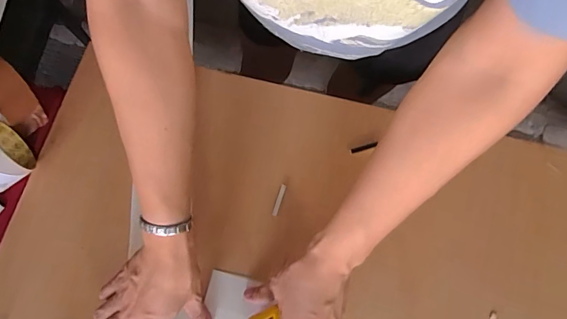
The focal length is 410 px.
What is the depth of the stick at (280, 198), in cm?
53.3
